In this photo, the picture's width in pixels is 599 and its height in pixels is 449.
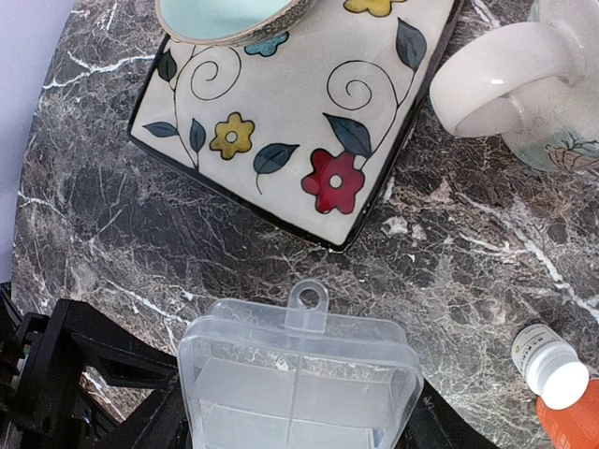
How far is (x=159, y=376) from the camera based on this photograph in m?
0.156

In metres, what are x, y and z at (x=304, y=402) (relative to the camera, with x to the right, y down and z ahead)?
(0.004, 0.047, 0.077)

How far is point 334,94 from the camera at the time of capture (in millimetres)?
193

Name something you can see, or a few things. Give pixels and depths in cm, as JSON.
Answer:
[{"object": "flowered tray", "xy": [299, 84], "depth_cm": 20.1}]

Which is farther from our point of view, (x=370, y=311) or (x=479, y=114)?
(x=370, y=311)

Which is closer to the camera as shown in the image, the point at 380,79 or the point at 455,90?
the point at 455,90

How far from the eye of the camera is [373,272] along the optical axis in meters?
0.199

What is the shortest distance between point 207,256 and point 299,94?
0.137 meters

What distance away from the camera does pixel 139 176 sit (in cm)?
26.3

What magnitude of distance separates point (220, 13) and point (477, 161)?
0.642 ft

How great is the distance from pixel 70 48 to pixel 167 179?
280 mm

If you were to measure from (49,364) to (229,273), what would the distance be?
145 mm

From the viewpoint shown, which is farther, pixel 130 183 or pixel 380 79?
pixel 130 183

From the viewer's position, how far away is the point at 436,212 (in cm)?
18.4

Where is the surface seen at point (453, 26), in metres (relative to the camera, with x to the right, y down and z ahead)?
(0.101, -0.123, 0.155)

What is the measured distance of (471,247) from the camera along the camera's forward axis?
17.7cm

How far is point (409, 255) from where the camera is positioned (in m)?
0.191

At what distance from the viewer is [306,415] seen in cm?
7.8
